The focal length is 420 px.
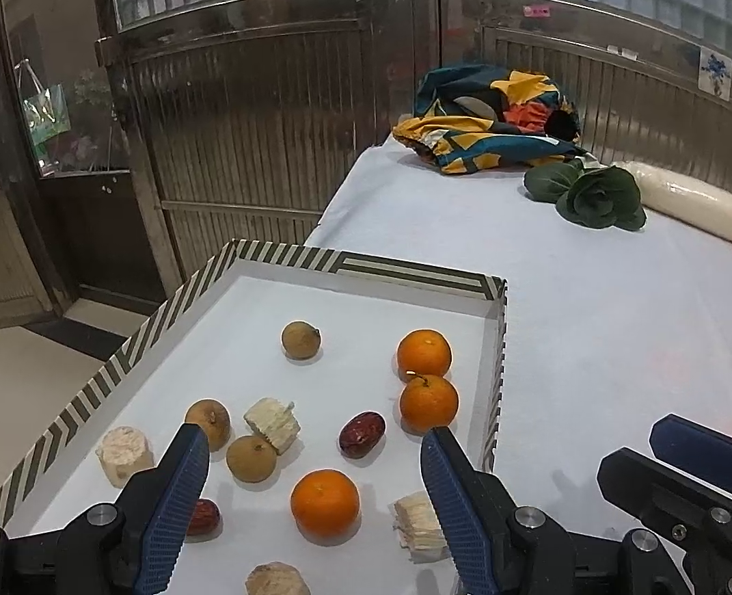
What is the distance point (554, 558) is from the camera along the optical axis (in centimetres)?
6.2

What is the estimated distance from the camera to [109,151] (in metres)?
1.212

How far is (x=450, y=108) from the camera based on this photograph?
665 mm

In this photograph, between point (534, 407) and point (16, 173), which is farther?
point (16, 173)

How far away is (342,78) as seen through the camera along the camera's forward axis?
743mm

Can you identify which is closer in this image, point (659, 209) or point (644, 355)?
point (644, 355)

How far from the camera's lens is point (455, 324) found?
30.6cm

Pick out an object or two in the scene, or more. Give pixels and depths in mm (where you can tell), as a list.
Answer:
- striped-rim tray [181, 304]: 286 mm
- white radish [701, 204]
- green leafy vegetable [592, 195]: 468 mm

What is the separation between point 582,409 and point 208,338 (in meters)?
0.266

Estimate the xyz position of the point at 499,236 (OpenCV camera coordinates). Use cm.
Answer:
(13.9, -6.4, 42.2)

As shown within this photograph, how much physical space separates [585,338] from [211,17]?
2.934 ft

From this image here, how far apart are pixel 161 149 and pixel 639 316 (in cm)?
107.8

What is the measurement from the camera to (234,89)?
814mm

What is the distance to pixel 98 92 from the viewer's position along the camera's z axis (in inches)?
55.43

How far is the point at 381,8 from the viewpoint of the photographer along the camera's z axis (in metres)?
0.636

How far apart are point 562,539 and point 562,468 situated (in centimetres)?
16.6

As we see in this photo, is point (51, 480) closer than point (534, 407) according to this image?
Yes

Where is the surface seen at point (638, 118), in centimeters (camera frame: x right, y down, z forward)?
(51.2, -33.6, 60.8)
